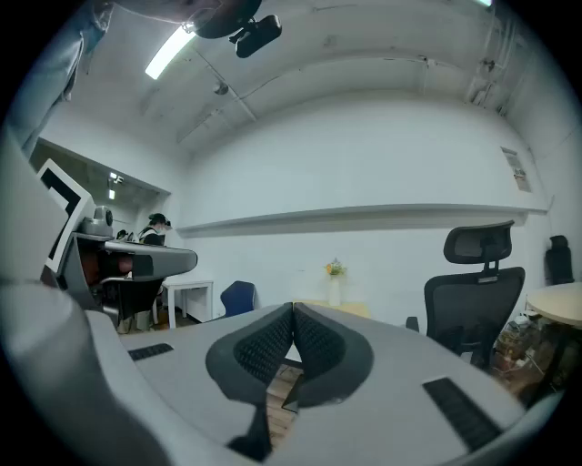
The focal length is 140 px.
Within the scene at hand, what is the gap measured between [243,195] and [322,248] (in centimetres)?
107.6

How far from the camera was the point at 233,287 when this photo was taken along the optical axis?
4.780 ft

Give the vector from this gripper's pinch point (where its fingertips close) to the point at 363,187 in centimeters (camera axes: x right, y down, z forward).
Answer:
(59.1, -42.5, 92.5)

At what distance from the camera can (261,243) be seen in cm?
149.9

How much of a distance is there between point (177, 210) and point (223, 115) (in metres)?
1.960

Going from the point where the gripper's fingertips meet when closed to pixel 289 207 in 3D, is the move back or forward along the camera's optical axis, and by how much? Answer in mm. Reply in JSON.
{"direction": "forward", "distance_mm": 1146}

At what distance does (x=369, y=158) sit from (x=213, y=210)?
75.72 inches

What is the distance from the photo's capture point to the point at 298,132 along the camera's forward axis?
1425 millimetres

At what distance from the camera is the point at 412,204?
0.867 metres

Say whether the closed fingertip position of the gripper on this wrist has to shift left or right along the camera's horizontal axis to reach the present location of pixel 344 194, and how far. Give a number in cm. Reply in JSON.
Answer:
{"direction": "right", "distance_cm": 43.8}

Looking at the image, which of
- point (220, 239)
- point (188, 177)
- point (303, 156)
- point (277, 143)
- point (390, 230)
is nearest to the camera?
point (390, 230)

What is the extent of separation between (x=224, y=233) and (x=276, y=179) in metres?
1.035

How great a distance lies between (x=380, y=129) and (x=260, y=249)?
5.931 feet

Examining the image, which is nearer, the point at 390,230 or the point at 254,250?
the point at 390,230

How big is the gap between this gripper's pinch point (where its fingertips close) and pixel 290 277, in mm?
1245

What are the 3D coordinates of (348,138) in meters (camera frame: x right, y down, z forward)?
(0.566, -0.949, 1.169)

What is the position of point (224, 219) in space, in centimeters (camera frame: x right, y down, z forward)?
(-83.4, -16.0, 157.0)

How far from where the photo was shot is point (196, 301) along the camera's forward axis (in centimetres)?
174.2

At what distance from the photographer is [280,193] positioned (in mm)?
1328

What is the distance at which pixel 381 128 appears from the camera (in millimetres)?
1054

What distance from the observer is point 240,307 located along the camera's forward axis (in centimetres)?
129.5

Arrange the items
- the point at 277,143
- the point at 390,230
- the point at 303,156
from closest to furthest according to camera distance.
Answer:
the point at 390,230, the point at 303,156, the point at 277,143

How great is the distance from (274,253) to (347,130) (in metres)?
1.521

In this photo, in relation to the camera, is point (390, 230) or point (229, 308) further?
point (229, 308)

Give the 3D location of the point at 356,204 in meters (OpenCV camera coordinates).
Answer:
(0.516, -0.229, 1.029)

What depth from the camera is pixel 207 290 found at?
63.47 inches

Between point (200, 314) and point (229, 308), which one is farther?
point (200, 314)
